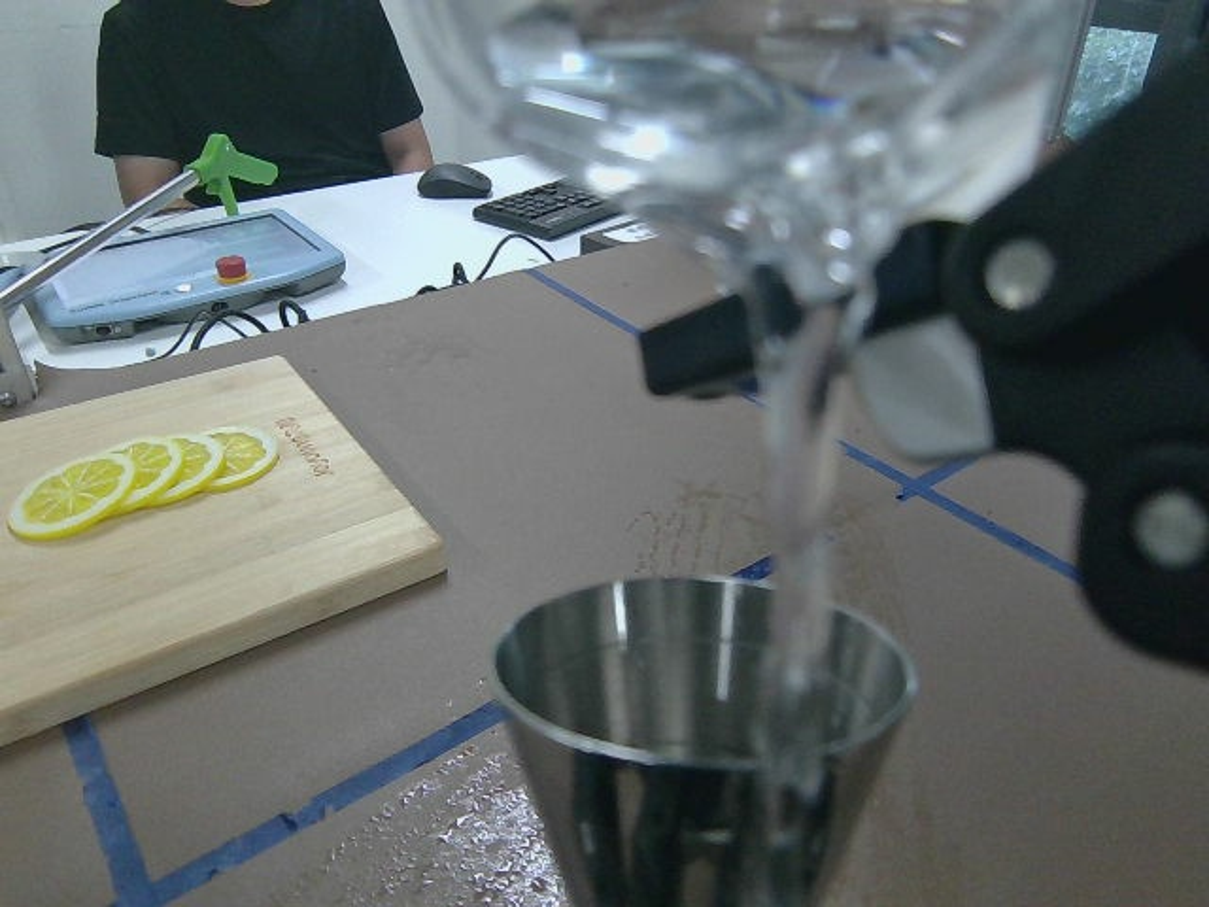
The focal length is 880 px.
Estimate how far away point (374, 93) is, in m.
1.500
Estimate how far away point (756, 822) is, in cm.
14.6
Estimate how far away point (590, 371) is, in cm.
58.9
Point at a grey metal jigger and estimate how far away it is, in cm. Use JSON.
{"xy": [699, 726], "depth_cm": 20.8}
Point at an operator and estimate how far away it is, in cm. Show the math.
Pixel: (267, 78)
Edges: (97, 104), (414, 89)
Span in pixels = √((414 − 97)² + (104 − 89)²) = 317 px
Physical span ≈ 50.1 cm
Depth = focal length × physical span ÷ span in pixels = 880 × 50.1 ÷ 317 = 139.1 cm
